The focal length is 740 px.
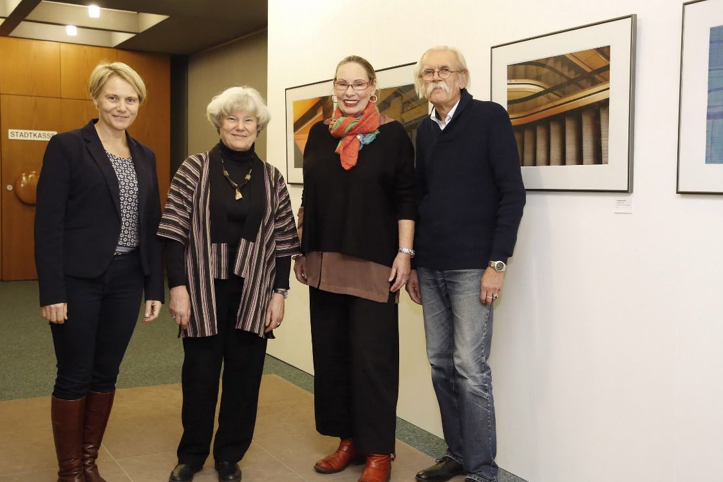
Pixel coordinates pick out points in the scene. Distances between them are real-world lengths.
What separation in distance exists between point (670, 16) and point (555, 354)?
1374 mm

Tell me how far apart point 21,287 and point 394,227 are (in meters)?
7.24

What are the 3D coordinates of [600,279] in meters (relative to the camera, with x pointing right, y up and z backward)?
(0.93, -0.15, -2.89)

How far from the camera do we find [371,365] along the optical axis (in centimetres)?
310

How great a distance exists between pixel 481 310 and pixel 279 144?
2.94 metres

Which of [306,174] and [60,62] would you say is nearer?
[306,174]

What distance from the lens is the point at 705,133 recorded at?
8.10ft

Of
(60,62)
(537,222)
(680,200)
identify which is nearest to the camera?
(680,200)

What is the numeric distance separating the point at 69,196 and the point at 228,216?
0.61m

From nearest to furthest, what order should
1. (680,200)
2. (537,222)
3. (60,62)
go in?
(680,200) < (537,222) < (60,62)

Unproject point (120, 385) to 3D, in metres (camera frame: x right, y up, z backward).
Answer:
(-1.55, -0.93, -4.76)

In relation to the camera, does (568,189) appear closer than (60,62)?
Yes

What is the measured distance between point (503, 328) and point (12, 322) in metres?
5.20

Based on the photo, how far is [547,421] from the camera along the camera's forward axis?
315 cm

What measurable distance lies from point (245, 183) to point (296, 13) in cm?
255

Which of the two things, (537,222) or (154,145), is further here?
(154,145)

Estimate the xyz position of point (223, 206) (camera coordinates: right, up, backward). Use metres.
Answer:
(-0.56, 0.14, -2.98)

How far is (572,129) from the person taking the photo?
2960mm

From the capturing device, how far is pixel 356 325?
10.2 ft

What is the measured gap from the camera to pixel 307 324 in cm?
513

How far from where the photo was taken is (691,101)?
2509 millimetres

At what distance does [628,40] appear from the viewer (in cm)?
272

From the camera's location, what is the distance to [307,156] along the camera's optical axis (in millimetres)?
3225
